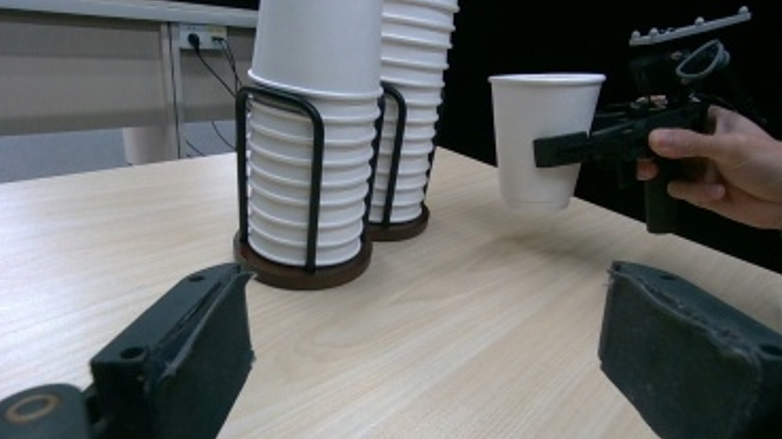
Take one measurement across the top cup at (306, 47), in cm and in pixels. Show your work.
Actual span ≈ 7.1 cm
Endpoints: (255, 47), (380, 47)
Span in pixels = 380 - 255 = 125 px
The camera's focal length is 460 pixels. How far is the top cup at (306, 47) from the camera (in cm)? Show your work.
Distance from the camera = focal length × actual span / span in pixels = 460 × 7.1 / 125 = 26.1 cm
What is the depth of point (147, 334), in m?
0.068
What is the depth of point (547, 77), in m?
0.352
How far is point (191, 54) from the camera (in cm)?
133.7
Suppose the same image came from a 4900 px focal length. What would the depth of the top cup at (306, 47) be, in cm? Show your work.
Distance from the camera = focal length × actual span / span in pixels = 4900 × 7.1 / 125 = 278.3 cm
